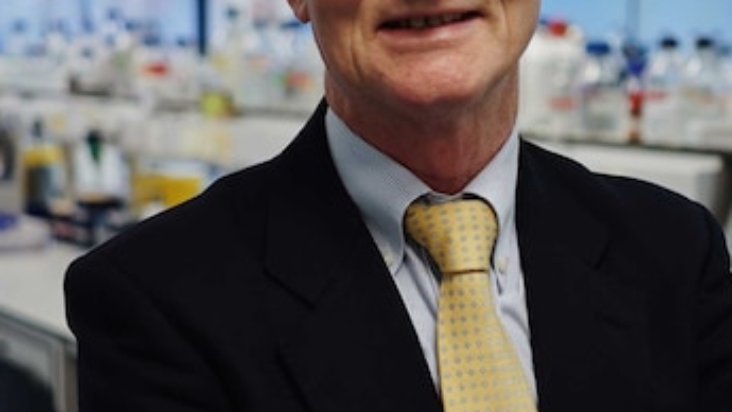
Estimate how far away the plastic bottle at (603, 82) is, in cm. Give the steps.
Edges: (602, 39), (601, 137)
Actual size ≈ 17.3 cm
Size in pixels = √((602 − 601)² + (137 − 39)²) = 98 px
Focal length ≈ 1490 px
Depth = focal length × actual size ÷ size in pixels = 1490 × 17.3 ÷ 98 = 263.0 cm
